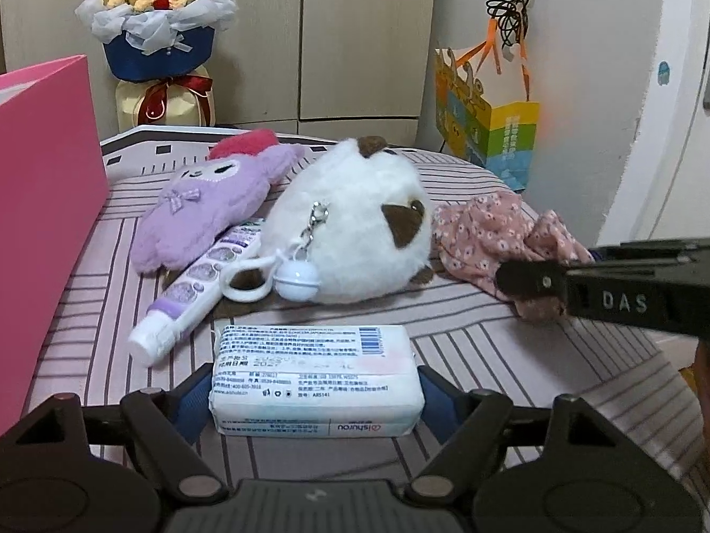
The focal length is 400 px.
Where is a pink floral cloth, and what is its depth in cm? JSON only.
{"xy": [484, 232], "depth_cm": 21.3}
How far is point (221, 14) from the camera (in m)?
0.537
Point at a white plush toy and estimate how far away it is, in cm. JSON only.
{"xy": [345, 234], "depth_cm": 16.7}
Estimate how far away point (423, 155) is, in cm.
39.4
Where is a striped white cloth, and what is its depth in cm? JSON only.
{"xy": [461, 330], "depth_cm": 19.6}
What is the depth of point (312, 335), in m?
0.153
